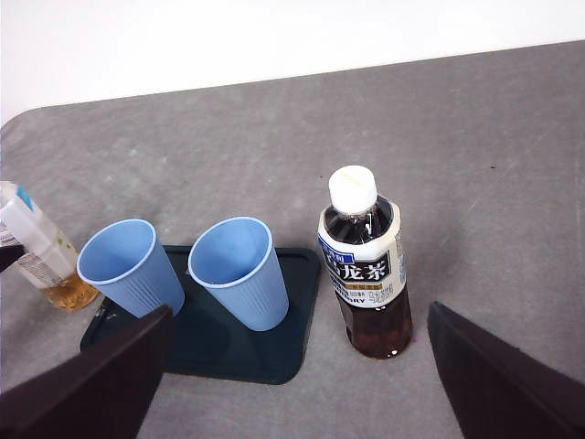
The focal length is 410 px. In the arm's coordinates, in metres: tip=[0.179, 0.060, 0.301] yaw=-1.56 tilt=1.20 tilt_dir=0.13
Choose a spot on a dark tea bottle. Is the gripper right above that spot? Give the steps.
Dark tea bottle: pixel (360, 223)
Spot straight below the gripper: below the picture
Offset right in the picture ≈ 0.013 m
Offset up in the picture ≈ 0.130 m
Picture right, in the arm's axes = (cos(yaw), sin(yaw)) = (cos(-1.56), sin(-1.56)) = (0.011, -1.000)
Picture up, in the arm's axes = (-sin(yaw), cos(yaw)) = (1.000, 0.011)
Move = offset right × picture right + offset up × picture up = 0.013 × (0.011, -1.000) + 0.130 × (1.000, 0.011) = (0.130, -0.012) m
Target = tip + move = (0.179, 0.060) + (0.130, -0.012) = (0.309, 0.048) m
Distance to move = √(0.130² + (-0.012)²) = 0.131 m
Lined up (within 0.02 m)? 0.131 ≥ 0.02, so no
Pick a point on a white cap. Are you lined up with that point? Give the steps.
White cap: pixel (352, 185)
Spot straight below the gripper: below the picture
Offset right in the picture ≈ 0.013 m
Offset up in the picture ≈ 0.138 m
Picture right, in the arm's axes = (cos(yaw), sin(yaw)) = (cos(-1.56), sin(-1.56)) = (0.011, -1.000)
Picture up, in the arm's axes = (-sin(yaw), cos(yaw)) = (1.000, 0.011)
Move = offset right × picture right + offset up × picture up = 0.013 × (0.011, -1.000) + 0.138 × (1.000, 0.011) = (0.138, -0.011) m
Target = tip + move = (0.179, 0.060) + (0.138, -0.011) = (0.317, 0.049) m
Distance to move = √(0.138² + (-0.011)²) = 0.138 m
Lined up (within 0.02 m)? 0.138 ≥ 0.02, so no
